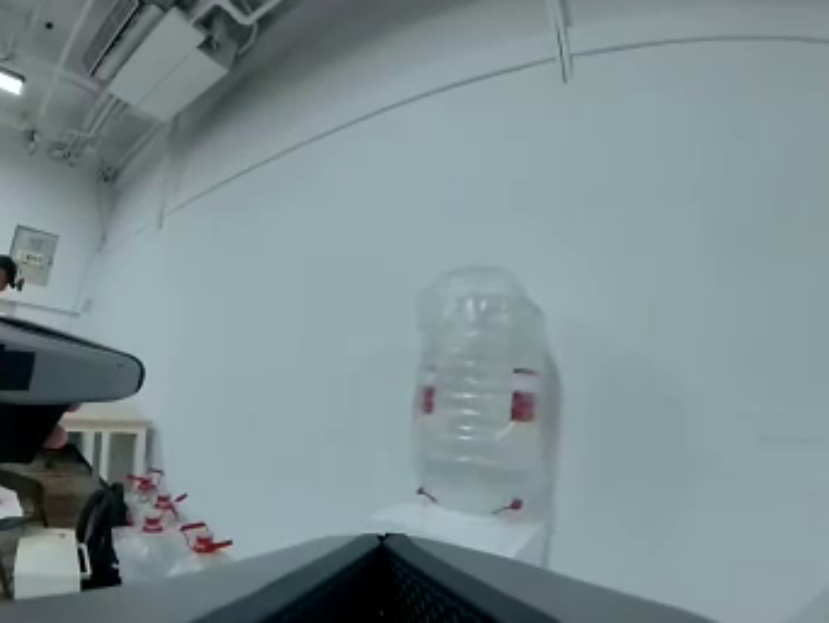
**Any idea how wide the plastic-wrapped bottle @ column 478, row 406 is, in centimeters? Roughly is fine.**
~24 centimeters

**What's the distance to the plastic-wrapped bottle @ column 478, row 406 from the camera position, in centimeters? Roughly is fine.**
~66 centimeters

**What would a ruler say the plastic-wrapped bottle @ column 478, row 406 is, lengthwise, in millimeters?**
~481 millimeters

